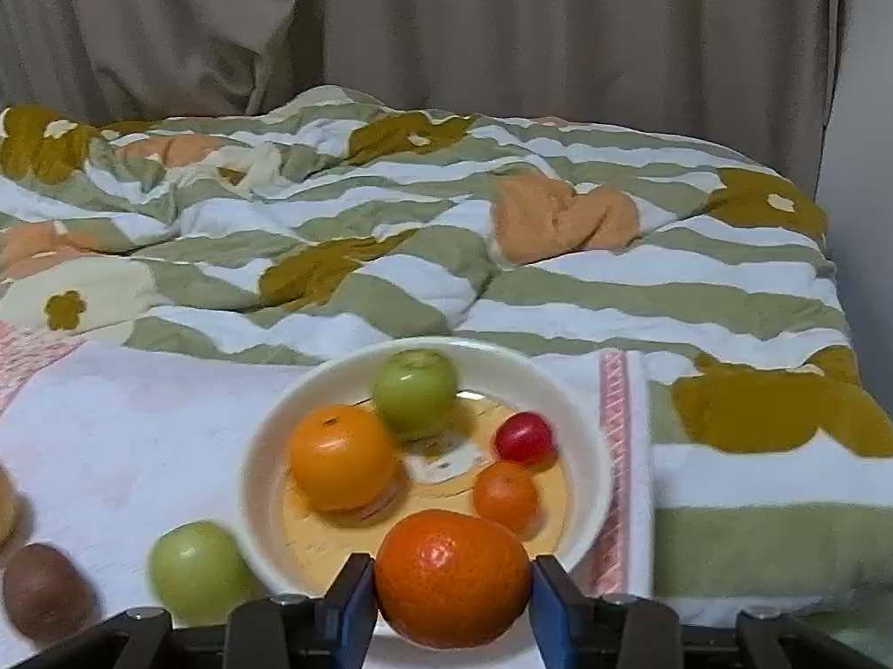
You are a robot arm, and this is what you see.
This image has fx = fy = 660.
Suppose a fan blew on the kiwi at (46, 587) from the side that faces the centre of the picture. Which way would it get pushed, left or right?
left
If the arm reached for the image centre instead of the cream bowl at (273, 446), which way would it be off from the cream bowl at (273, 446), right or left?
right
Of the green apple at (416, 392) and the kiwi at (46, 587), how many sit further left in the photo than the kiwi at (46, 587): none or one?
none
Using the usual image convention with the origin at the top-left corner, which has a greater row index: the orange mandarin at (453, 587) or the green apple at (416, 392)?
the orange mandarin
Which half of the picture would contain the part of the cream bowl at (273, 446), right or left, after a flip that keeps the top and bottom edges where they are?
right
